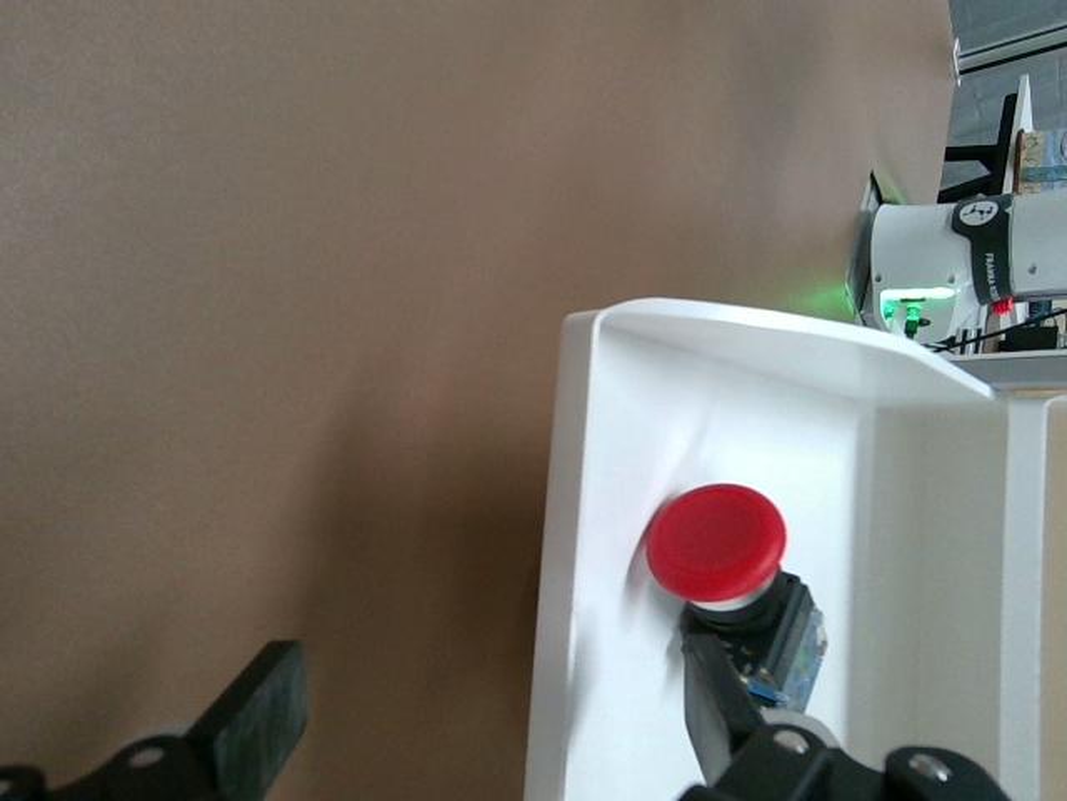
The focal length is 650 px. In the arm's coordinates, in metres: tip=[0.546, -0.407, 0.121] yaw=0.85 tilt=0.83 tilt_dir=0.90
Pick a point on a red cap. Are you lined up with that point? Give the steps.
Red cap: at (717, 541)
Spot straight below the gripper: (268, 559)
Error right in the image ≈ 0.071 m
Error up in the image ≈ 0.018 m
Image right, in the arm's axes = (cos(yaw), sin(yaw)) = (cos(0.85), sin(0.85)) = (0.660, 0.751)
Image up, in the arm's axes = (-sin(yaw), cos(yaw)) = (-0.751, 0.660)
Move = error right × image right + error up × image up = 0.071 × (0.660, 0.751) + 0.018 × (-0.751, 0.660) = (0.033, 0.065) m
Goal = tip + move = (0.546, -0.407) + (0.033, 0.065) = (0.579, -0.342) m
Length of the move = √(0.033² + 0.065²) = 0.073 m
Lined up (within 0.02 m)? 0.073 ≥ 0.02, so no
